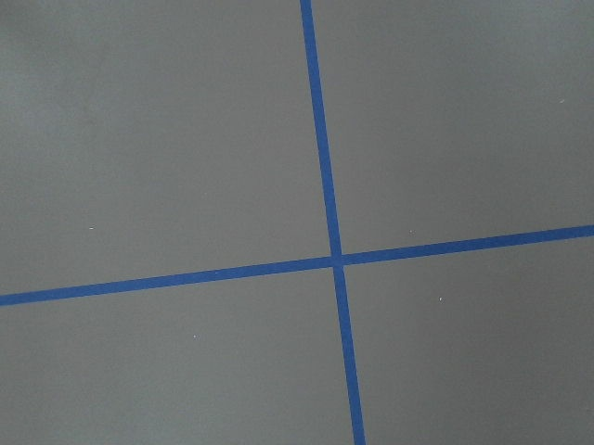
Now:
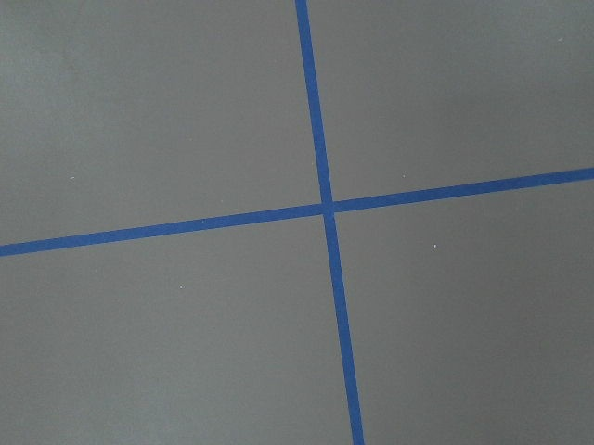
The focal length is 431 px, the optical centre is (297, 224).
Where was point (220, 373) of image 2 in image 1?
[231, 420]
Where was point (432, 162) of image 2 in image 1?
[439, 218]
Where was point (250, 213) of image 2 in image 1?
[262, 265]
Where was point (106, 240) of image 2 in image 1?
[122, 289]
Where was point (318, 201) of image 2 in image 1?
[328, 254]
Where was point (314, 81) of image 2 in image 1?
[324, 138]
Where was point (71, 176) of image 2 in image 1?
[90, 227]
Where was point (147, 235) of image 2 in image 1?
[162, 284]
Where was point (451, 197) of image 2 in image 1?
[456, 251]
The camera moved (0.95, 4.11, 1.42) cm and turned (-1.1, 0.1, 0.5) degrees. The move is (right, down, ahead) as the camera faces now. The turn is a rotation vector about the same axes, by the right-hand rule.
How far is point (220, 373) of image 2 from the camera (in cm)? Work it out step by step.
In image 1: (231, 420)
Lens distortion: small
Corrected for the turn = (231, 420) rotated by (1.1, -0.1, -0.5) degrees = (232, 411)
Disparity in y = 411 − 373 = 38 px
Pixels from centre = 411 − 224 = 187 px
Depth = (focal length × move down − pixels from centre × move ahead) / disparity = (431 × 4.11 − 187 × 1.42) / 38 = (1771.41 − 265.54) / 38 = 1505.87 / 38 = 39.6 cm
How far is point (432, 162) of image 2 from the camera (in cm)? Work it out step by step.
In image 1: (439, 218)
Lens distortion: small
Corrected for the turn = (439, 218) rotated by (1.1, -0.1, -0.5) degrees = (438, 208)
Disparity in y = 208 − 162 = 46 px
Pixels from centre = 208 − 224 = -16 px
Depth = (focal length × move down − pixels from centre × move ahead) / disparity = (431 × 4.11 − (-16) × 1.42) / 46 = (1771.41 − (-22.72)) / 46 = 1794.13 / 46 = 39.0 cm
